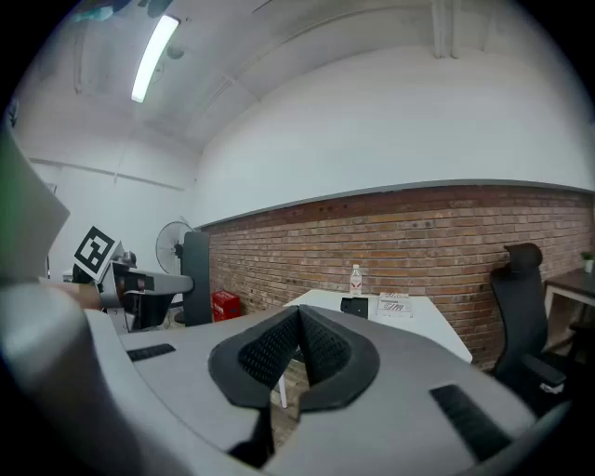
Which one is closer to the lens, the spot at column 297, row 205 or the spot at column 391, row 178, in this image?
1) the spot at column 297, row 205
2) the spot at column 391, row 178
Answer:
2
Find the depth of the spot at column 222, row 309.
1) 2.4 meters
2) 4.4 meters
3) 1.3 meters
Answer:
3
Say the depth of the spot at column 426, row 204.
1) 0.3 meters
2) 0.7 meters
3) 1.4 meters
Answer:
2
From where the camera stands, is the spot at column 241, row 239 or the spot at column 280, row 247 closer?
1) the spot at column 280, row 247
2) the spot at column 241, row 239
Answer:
1
